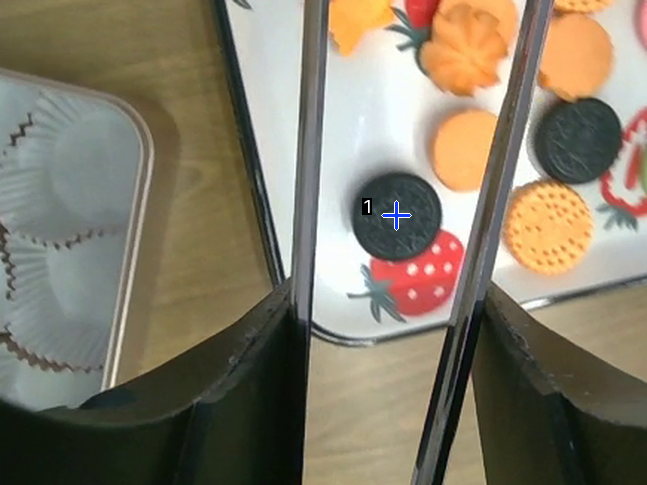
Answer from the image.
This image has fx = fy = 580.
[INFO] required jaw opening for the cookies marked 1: 1.8 inches
